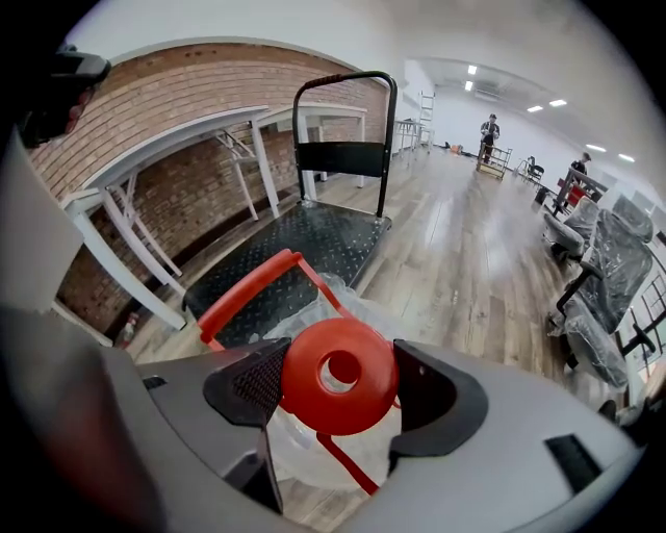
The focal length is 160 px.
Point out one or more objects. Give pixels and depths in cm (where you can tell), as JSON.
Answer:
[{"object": "cap", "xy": [340, 376]}, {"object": "cart deck", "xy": [303, 245], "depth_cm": 66.2}]

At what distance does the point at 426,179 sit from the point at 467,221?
1.082 meters

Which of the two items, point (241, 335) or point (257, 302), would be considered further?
point (257, 302)

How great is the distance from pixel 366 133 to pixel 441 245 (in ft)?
7.814

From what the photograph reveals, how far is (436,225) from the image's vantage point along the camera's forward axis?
1.028m

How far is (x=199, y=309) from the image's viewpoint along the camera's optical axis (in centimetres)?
46.5

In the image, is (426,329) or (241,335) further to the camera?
(426,329)

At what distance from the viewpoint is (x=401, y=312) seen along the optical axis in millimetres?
604

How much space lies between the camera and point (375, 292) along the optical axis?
2.231ft

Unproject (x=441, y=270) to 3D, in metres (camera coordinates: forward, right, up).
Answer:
(0.742, 0.544, -0.027)

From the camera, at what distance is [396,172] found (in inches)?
78.95

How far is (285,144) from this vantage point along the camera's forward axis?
1.194 metres

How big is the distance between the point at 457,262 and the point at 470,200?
4.164 feet

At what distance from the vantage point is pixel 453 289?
0.654m

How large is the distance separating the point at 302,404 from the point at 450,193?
2.144 m

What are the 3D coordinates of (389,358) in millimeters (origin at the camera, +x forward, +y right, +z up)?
(74, 27, -50)

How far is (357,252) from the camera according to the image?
61.9cm
